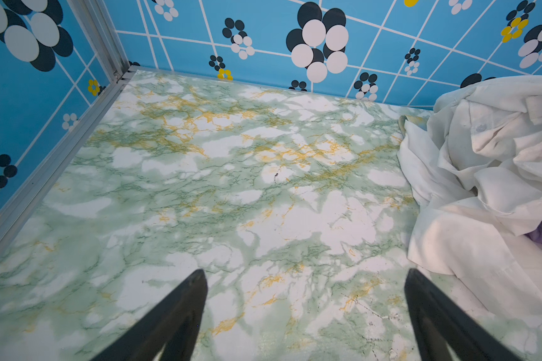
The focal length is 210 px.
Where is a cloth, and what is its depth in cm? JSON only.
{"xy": [498, 142], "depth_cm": 37.9}
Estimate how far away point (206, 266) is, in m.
0.283
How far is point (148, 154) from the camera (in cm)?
36.0
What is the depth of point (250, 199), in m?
0.354
